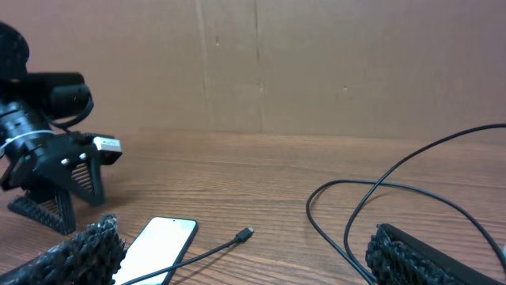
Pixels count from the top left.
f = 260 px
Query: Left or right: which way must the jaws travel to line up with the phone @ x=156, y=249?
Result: I'd say left.
